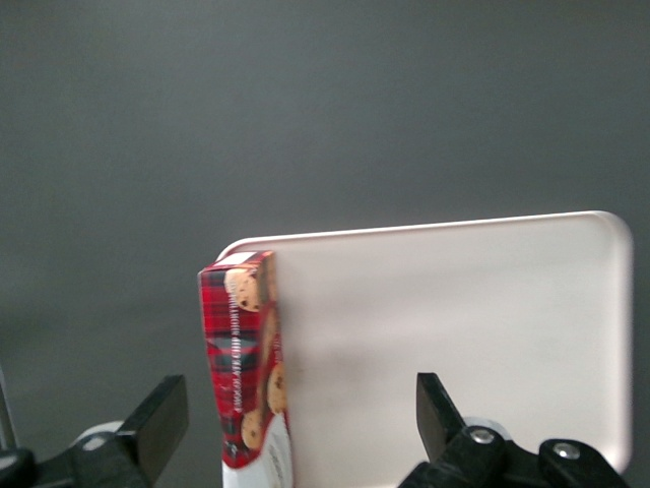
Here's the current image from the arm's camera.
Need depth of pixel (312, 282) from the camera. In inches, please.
12.6 inches
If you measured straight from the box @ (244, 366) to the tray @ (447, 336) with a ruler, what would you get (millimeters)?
189 millimeters
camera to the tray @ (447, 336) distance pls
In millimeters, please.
329 millimeters
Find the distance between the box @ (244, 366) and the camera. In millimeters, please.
206 millimeters
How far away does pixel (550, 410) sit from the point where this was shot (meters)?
0.338 meters
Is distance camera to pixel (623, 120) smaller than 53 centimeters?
yes
